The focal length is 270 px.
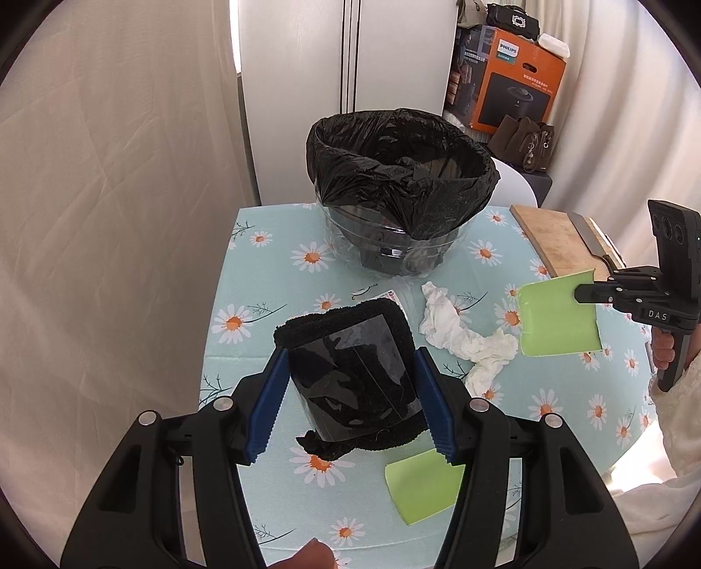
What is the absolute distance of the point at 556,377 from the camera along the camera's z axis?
0.301 meters

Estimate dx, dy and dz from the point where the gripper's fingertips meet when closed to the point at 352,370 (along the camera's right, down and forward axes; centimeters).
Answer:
(0.1, 0.2, -1.9)

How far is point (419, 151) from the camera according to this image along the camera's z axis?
424 millimetres

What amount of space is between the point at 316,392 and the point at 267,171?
148.9cm

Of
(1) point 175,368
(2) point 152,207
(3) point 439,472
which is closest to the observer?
(3) point 439,472

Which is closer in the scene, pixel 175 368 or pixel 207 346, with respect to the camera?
pixel 207 346

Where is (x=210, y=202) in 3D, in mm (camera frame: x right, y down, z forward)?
(-457, -271, 777)

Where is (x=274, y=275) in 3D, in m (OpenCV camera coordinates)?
(-0.112, -0.013, 0.394)

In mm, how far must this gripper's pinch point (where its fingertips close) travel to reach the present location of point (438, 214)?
200

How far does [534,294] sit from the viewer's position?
21.1 centimetres

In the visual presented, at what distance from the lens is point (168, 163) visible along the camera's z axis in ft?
1.624

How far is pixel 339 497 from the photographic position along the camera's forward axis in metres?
0.220

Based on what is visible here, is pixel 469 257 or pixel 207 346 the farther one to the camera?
pixel 469 257

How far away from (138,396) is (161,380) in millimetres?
94

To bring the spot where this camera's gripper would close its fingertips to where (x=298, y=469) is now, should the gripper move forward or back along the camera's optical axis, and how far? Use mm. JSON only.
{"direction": "forward", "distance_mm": 107}

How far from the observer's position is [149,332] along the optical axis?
439mm

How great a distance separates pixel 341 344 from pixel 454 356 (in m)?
0.264

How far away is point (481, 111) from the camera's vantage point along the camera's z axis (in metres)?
0.904

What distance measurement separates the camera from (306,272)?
15.78 inches

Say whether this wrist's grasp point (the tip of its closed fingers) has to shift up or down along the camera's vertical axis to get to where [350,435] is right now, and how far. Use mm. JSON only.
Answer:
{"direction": "down", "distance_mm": 33}

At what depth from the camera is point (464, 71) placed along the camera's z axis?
0.885 m

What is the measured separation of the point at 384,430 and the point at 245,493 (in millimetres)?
234

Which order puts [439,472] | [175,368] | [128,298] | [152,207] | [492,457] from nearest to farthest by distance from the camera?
[492,457], [439,472], [128,298], [152,207], [175,368]

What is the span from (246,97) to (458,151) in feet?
3.756

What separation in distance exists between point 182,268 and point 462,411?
0.716m

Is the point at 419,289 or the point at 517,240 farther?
the point at 517,240

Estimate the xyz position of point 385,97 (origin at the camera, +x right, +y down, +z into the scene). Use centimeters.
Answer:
(17.2, -91.1, 108.1)
